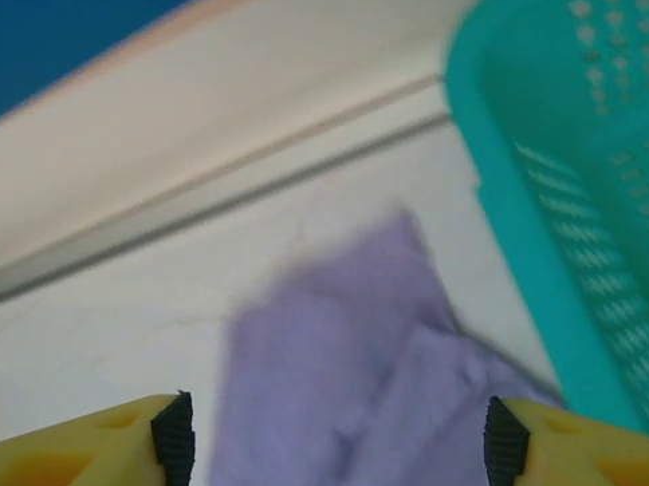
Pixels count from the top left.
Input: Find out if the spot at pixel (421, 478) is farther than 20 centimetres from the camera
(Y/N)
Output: Y
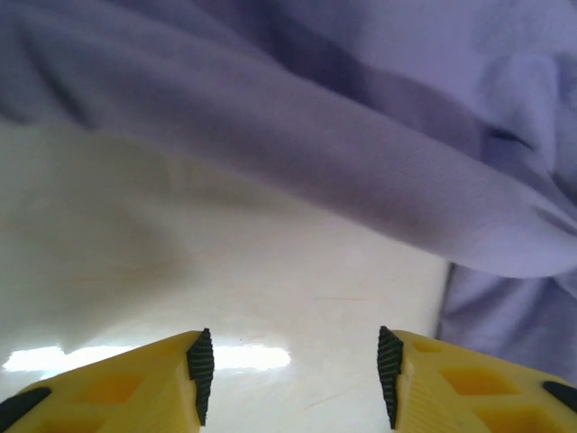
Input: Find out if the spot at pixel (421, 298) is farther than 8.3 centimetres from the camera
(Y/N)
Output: Y
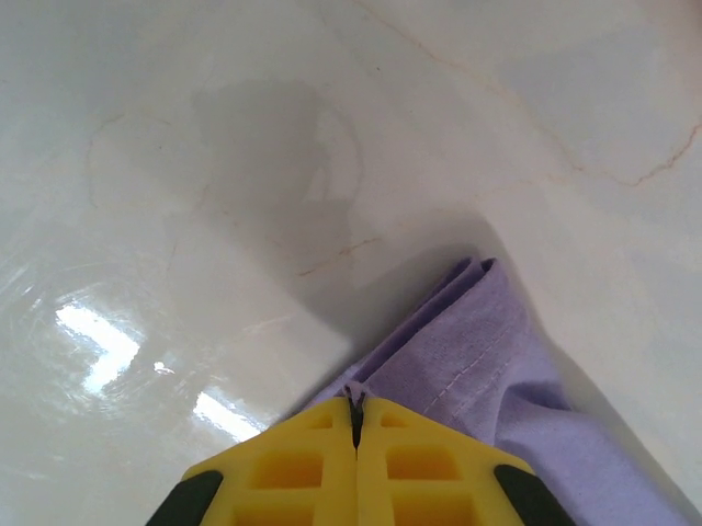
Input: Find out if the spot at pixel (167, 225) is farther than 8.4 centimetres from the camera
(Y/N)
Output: Y
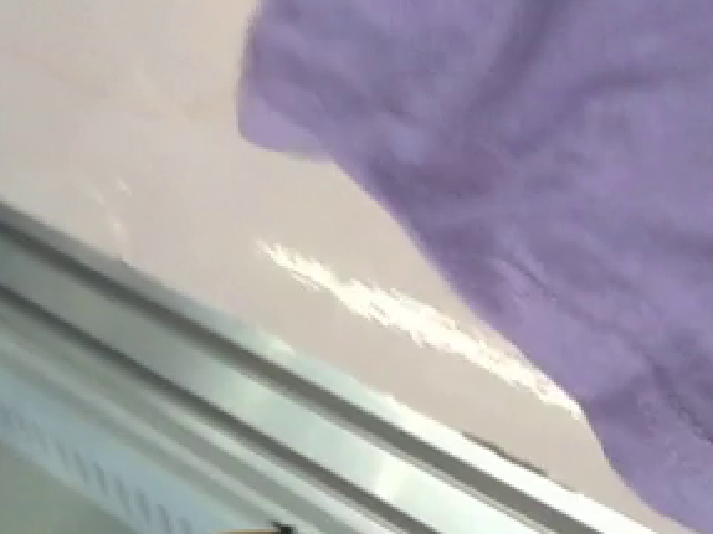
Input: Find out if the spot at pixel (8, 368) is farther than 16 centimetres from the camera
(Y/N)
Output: Y
